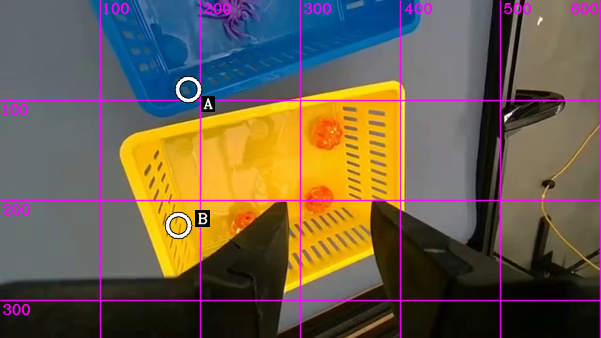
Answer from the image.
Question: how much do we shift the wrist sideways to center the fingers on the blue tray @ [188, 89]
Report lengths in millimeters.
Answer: left: 63 millimeters

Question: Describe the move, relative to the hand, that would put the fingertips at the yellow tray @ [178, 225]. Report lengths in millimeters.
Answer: left: 82 millimeters, then down: 41 millimeters, then forward: 62 millimeters

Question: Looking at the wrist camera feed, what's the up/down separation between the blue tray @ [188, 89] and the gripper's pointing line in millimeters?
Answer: up: 40 millimeters

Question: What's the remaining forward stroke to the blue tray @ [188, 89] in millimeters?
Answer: about 53 millimeters

